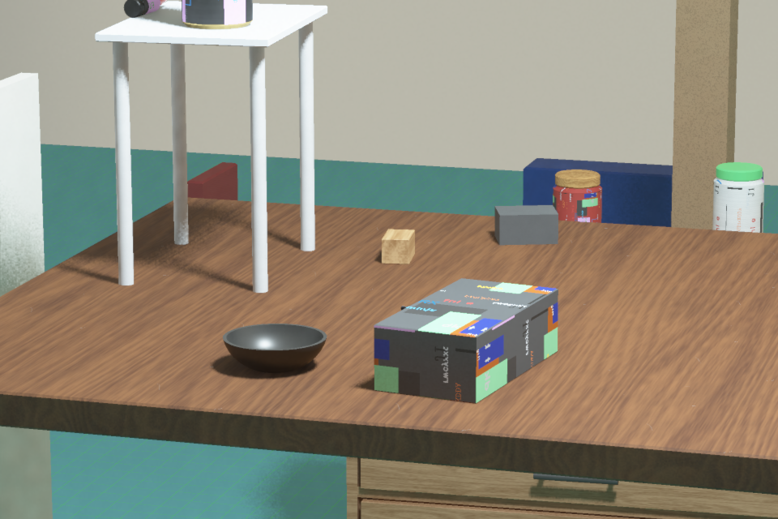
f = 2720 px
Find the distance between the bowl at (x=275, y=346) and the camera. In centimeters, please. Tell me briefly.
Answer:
Looks like 230 centimeters.
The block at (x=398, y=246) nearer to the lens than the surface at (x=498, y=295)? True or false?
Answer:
False
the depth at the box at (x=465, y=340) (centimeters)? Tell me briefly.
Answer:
It's roughly 216 centimeters from the lens.
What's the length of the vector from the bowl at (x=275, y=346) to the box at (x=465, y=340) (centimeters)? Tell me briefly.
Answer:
About 21 centimeters, straight-line.
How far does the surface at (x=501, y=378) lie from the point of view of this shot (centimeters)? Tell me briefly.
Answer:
Roughly 221 centimeters.
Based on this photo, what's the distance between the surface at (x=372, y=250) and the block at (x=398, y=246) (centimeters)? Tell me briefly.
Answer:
I get 7 centimeters.
